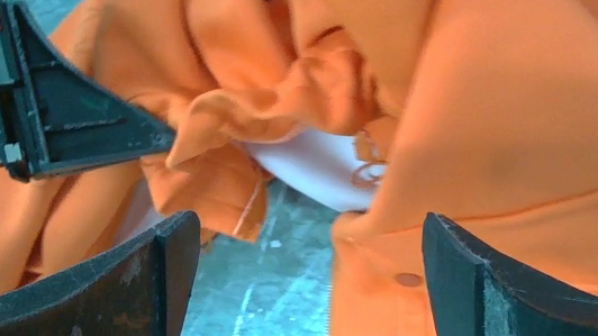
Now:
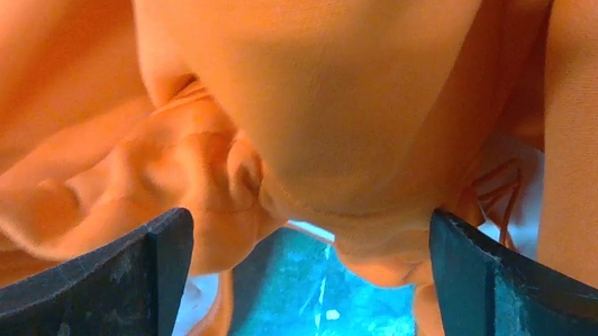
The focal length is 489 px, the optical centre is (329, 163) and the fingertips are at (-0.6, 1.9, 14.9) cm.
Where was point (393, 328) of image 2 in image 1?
[318, 256]
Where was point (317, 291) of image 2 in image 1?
[267, 226]
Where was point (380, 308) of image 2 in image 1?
[311, 241]
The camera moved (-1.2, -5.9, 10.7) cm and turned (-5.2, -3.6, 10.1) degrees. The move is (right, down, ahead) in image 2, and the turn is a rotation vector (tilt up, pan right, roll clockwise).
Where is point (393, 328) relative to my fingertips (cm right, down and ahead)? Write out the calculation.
Match in image 1: (318, 256)
Lens distortion: small
Without the rotation = (318, 256) rotated by (5.2, 3.6, -10.1) degrees = (361, 209)
Parallax in y = 209 - 328 = -119 px
Pixels from centre = 209 - 163 = 46 px
Depth = (focal length × move down - pixels from centre × move ahead) / parallax = (489 × (-5.9) - 46 × 10.7) / (-119) = (-2885.1 - 492.2) / (-119) = -3377.3 / (-119) = 28.4 cm
Right of the camera = (x - centre x) × depth / focal length = (393 - 329) × 28.4 / 489 = 3.7 cm
Down from the camera = (y - centre y) × depth / focal length = (328 - 163) × 28.4 / 489 = 9.6 cm
Offset = (right, down, depth) - fingertips = (3.7, 9.6, 28.4) - (-0.6, 1.9, 14.9) = (4.3, 7.7, 13.5) cm
Would closing now pinch that exact spot? no
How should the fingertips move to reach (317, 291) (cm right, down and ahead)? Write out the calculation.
Match in image 1: (267, 226)
Lens distortion: small
Without the rotation = (267, 226) rotated by (5.2, 3.6, -10.1) degrees = (306, 188)
Parallax in y = 188 - 291 = -103 px
Pixels from centre = 188 - 163 = 25 px
Depth = (focal length × move down - pixels from centre × move ahead) / parallax = (489 × (-5.9) - 25 × 10.7) / (-103) = (-2885.1 - 267.5) / (-103) = -3152.6 / (-103) = 30.6 cm
Right of the camera = (x - centre x) × depth / focal length = (317 - 329) × 30.6 / 489 = -0.8 cm
Down from the camera = (y - centre y) × depth / focal length = (291 - 163) × 30.6 / 489 = 8.0 cm
Offset = (right, down, depth) - fingertips = (-0.8, 8.0, 30.6) - (-0.6, 1.9, 14.9) = (-0.2, 6.1, 15.7) cm
Would closing now pinch that exact spot? no
